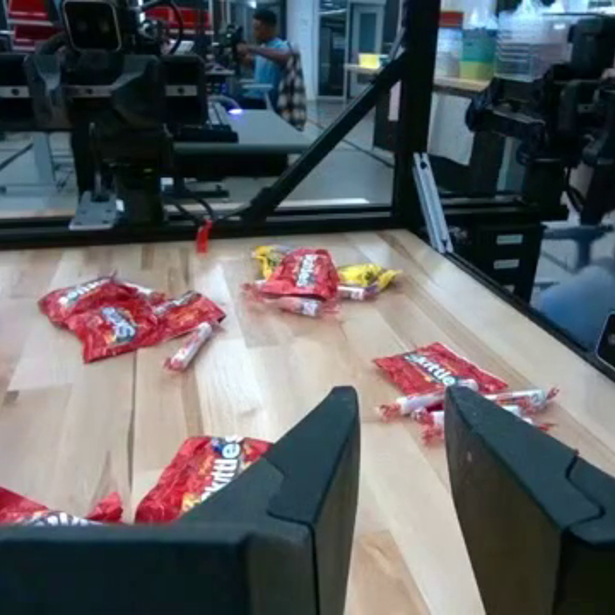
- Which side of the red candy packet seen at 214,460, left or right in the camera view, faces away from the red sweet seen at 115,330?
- Right.
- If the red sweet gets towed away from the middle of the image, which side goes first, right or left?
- Left.
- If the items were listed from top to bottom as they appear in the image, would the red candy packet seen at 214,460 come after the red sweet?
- Yes.
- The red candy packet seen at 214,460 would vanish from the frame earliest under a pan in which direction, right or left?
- Right.
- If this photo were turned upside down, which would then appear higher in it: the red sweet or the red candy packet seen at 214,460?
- The red candy packet.
